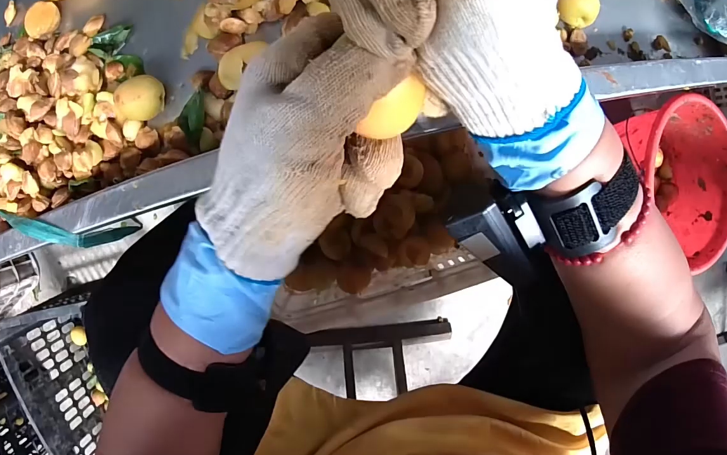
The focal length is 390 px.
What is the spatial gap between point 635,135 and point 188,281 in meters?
0.693

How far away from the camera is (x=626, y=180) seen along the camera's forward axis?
0.155m

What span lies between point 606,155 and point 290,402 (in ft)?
1.062

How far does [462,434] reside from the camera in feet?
0.975

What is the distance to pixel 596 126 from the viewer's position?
0.142m

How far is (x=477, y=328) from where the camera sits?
75.9cm

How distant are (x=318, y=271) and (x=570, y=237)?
44.2 cm

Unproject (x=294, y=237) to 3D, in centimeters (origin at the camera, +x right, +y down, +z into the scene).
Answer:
(-3.2, 0.5, 17.9)

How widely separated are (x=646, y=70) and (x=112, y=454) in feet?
1.648

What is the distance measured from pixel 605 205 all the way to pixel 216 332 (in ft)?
0.655

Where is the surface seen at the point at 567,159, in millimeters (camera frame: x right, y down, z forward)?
(87, -28, 149)

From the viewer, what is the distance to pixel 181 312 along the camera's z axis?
0.580ft

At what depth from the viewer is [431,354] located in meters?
0.784

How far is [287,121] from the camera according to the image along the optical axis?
0.487 feet

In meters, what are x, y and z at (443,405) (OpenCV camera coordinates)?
(0.075, 0.159, 0.323)

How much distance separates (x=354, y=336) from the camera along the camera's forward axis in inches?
29.21

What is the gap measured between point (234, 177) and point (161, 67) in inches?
8.86

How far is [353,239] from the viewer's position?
0.555 meters
